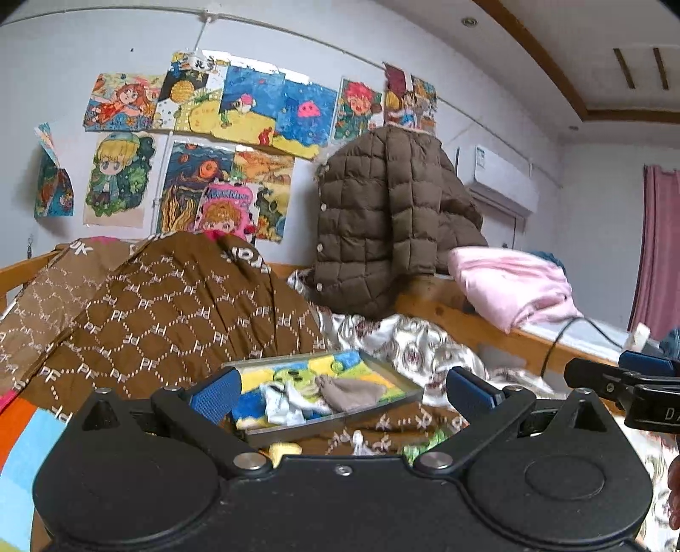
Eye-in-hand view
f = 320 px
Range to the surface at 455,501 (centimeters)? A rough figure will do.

5cm

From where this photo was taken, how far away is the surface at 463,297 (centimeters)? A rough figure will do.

79cm

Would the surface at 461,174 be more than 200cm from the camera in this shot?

no

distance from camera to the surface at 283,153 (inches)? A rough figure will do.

47in

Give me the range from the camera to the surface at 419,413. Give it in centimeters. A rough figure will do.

50cm

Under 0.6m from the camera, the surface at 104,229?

no

